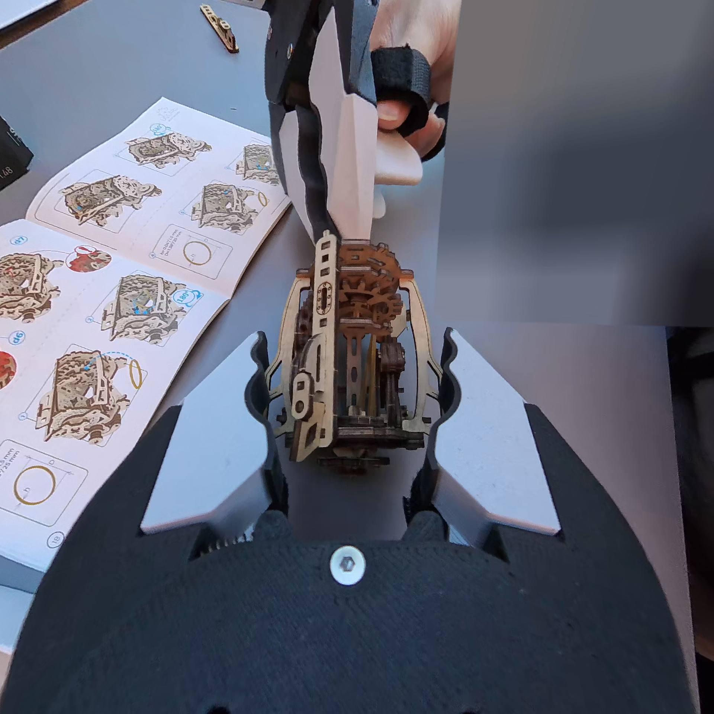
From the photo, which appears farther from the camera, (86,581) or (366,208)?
(366,208)

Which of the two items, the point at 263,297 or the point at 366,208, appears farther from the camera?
the point at 263,297

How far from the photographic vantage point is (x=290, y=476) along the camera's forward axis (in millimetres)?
157

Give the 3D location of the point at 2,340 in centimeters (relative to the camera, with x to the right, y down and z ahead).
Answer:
(-18.8, -0.9, 15.9)

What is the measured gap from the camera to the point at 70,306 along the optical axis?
0.168 meters

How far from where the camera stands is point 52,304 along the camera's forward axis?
16.7 cm

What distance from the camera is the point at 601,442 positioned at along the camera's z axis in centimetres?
18.8

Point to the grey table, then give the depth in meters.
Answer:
[541,386], 0.197 meters

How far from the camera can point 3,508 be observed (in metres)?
0.135

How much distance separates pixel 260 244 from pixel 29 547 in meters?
0.193

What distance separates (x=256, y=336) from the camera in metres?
0.123

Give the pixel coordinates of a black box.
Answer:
[11,154]

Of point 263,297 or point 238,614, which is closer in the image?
point 238,614

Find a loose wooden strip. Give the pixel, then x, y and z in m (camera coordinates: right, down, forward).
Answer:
(220, 27), at (-0.132, -0.318, 0.289)

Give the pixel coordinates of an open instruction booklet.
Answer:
(116, 270)

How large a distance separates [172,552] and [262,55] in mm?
413

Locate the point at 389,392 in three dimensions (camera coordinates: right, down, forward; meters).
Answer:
(0.013, 0.015, 0.124)

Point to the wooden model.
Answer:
(347,347)

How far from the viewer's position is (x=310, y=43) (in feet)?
0.465

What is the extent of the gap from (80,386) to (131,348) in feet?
0.097

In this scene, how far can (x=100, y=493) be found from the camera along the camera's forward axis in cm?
6.5

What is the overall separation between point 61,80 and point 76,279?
0.207 metres
